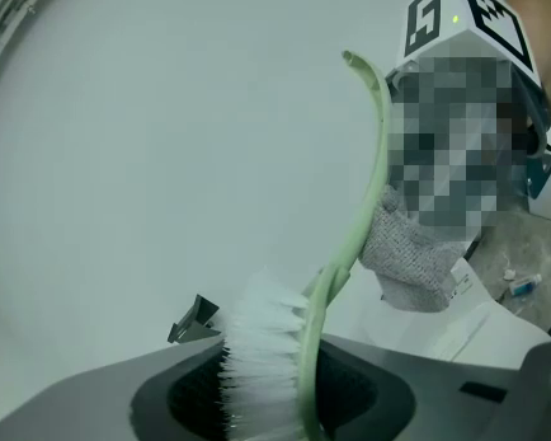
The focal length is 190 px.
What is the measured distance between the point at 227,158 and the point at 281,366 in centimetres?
56.1

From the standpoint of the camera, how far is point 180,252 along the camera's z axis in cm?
58.1

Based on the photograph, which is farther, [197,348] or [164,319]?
[164,319]

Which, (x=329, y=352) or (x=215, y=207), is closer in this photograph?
(x=329, y=352)

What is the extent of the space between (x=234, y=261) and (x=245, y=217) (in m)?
0.153

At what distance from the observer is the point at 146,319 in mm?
598

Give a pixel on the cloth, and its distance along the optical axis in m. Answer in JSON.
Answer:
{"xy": [415, 256], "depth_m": 0.088}

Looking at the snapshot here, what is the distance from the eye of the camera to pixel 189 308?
0.624 metres

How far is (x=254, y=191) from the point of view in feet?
1.927

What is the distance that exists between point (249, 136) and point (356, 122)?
361 millimetres

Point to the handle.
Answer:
(380, 160)

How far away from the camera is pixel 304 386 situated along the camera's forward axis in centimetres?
7.0

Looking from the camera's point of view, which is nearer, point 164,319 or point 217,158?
point 217,158

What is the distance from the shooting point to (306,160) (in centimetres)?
59.8

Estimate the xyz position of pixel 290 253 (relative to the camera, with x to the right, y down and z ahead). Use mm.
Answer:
(51, 113, 650)

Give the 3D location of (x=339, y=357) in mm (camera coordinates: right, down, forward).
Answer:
(30, 61, 71)

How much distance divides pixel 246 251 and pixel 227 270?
95 millimetres

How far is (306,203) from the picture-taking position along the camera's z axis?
626 mm

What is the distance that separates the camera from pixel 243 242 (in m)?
0.613
